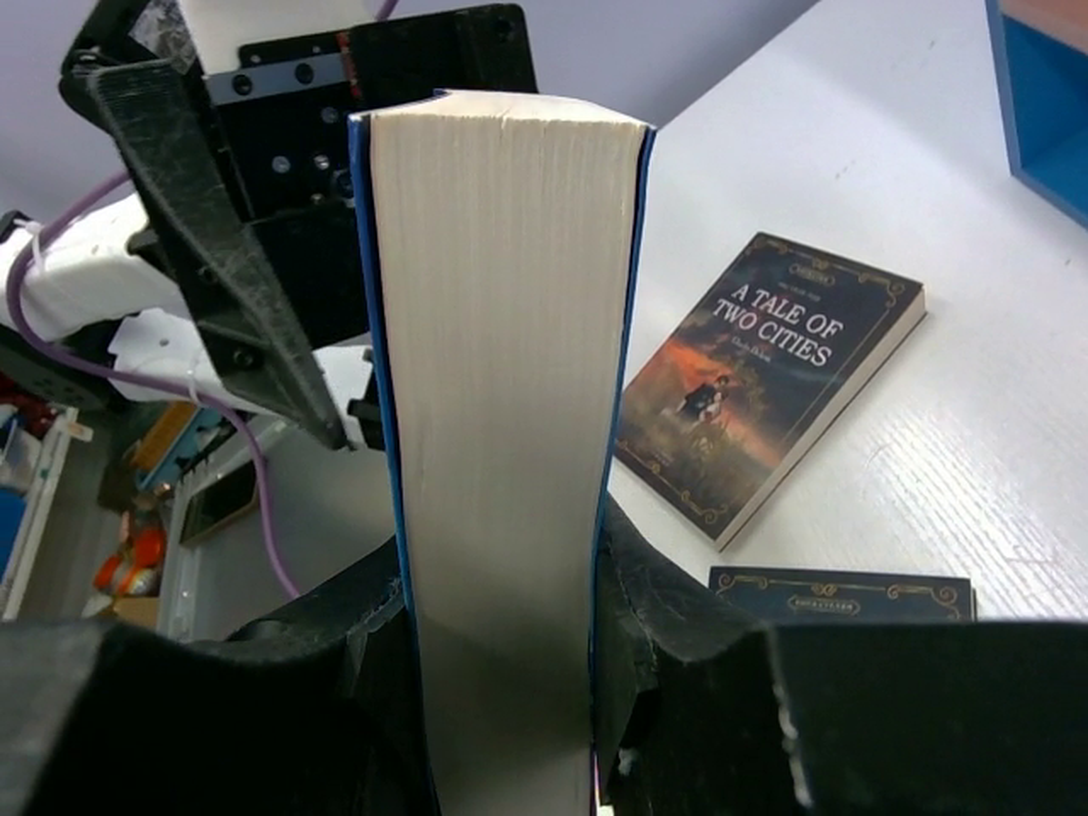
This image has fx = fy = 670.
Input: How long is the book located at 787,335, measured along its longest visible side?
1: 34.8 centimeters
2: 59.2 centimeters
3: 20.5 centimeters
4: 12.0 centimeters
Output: 3
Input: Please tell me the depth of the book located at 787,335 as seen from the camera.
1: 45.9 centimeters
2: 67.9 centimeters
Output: 1
